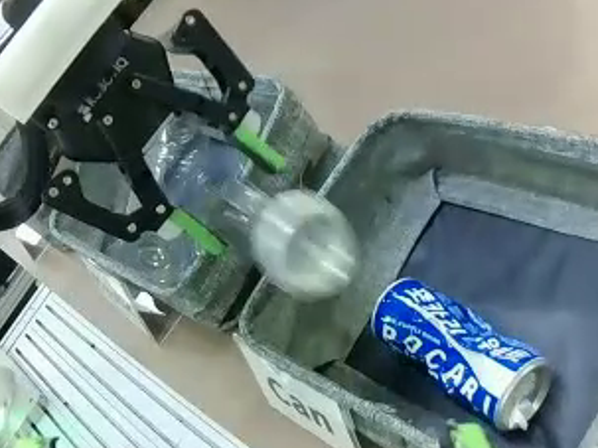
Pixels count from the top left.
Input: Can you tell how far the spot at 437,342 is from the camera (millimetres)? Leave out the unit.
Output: 459
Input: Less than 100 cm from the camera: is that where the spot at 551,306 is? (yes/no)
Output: Yes.
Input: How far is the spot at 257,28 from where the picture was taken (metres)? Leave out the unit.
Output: 0.962
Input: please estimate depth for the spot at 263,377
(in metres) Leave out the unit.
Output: 0.530
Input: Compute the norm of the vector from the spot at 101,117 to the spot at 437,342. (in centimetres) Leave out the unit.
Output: 25.5
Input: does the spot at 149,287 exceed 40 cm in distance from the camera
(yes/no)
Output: Yes.
